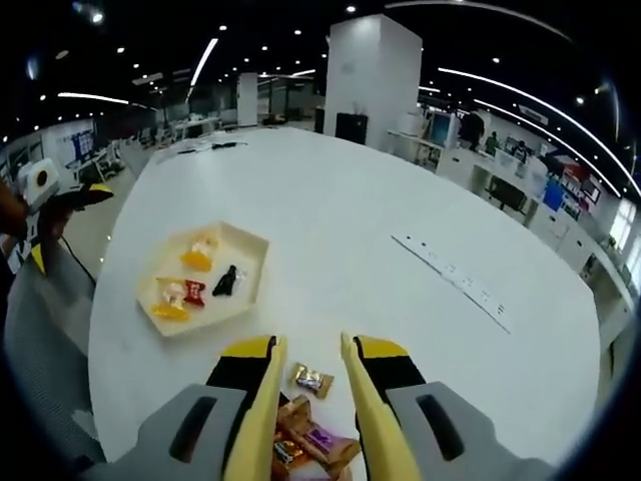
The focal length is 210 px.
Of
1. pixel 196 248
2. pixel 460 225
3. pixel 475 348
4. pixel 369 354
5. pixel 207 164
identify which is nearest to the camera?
pixel 369 354

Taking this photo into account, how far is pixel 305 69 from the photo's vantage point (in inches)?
177.60

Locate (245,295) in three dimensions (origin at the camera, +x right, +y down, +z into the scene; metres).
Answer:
(-0.092, 0.064, 0.260)

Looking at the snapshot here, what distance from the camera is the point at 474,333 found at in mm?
221

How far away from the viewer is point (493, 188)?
208.6cm

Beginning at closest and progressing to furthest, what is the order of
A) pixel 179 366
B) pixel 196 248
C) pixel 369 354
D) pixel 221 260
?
1. pixel 369 354
2. pixel 179 366
3. pixel 196 248
4. pixel 221 260

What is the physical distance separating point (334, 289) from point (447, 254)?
9.79 inches

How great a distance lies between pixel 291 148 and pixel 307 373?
38.26 inches

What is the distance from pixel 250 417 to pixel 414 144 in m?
3.292

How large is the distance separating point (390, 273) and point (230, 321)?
241mm

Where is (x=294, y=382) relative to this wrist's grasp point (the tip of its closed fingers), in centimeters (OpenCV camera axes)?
(-3.3, 8.3, 5.5)

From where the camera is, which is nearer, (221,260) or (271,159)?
(221,260)

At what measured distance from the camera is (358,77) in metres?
2.123

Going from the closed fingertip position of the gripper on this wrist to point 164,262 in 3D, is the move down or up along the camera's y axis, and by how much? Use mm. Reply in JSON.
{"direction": "up", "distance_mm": 28}

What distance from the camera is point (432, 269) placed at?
0.326m

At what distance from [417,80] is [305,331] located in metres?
3.617

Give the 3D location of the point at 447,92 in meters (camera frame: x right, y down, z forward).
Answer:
(3.635, -4.262, 3.899)

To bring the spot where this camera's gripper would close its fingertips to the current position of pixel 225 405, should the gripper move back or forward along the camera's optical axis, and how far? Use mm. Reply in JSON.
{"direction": "back", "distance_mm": 79}

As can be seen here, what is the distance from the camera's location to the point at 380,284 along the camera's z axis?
29.8cm

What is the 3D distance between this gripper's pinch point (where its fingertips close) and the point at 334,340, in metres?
0.112

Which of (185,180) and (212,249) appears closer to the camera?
(212,249)

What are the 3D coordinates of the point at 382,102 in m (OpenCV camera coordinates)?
(0.847, -1.854, 2.204)

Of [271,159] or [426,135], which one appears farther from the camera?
[426,135]

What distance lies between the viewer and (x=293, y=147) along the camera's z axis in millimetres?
962

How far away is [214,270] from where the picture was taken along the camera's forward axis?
0.293 meters

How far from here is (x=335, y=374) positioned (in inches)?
7.55

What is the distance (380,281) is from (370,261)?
1.75 inches
